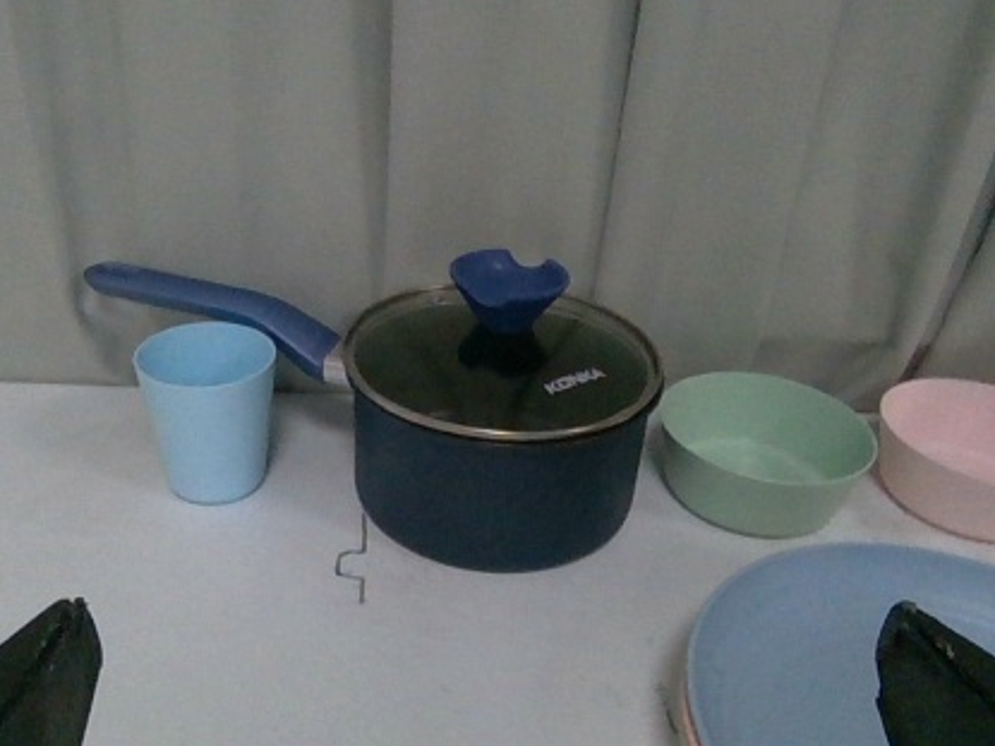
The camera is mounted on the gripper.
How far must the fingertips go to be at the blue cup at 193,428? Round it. 42 cm
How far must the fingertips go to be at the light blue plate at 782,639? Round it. 39 cm
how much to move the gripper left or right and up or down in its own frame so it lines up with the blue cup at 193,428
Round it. left: 11 cm, down: 20 cm
